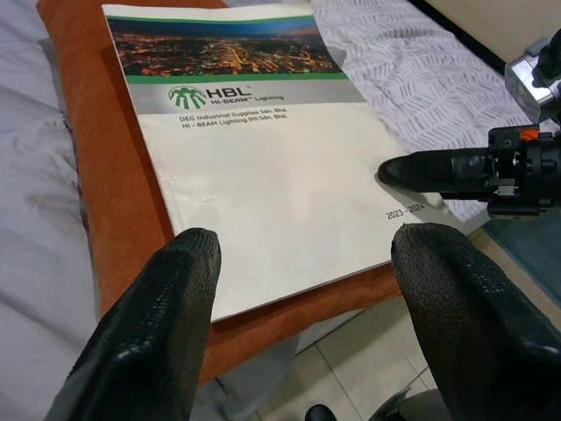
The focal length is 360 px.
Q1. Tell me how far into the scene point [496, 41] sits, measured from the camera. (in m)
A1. 0.823 meters

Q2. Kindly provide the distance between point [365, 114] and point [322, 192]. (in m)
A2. 0.111 meters

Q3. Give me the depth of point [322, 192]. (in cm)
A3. 23.9 centimeters

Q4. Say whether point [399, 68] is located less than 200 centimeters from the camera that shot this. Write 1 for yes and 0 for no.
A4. 1

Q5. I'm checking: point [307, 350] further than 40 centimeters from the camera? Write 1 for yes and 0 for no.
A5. 1

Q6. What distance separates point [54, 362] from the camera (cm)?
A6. 21.8 centimeters

